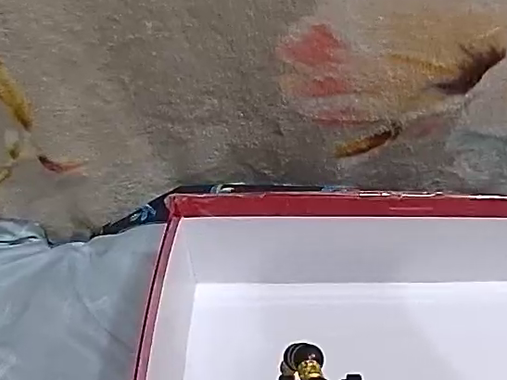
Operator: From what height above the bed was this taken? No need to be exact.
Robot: It's 34 cm up.
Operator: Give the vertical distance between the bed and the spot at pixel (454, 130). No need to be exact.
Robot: Its height is 11 cm.
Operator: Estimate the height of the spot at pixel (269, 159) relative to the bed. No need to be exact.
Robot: Its height is 8 cm.
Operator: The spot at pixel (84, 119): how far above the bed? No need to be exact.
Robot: Its height is 13 cm.
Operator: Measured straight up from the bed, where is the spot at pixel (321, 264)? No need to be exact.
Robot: Its height is 4 cm.
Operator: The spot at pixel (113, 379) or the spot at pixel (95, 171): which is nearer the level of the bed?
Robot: It's the spot at pixel (113, 379).
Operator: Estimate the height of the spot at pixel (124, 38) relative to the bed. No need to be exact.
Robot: It's 20 cm up.
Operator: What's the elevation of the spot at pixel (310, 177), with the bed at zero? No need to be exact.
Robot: Its height is 6 cm.
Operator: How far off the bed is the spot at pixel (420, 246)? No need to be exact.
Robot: Its height is 6 cm.
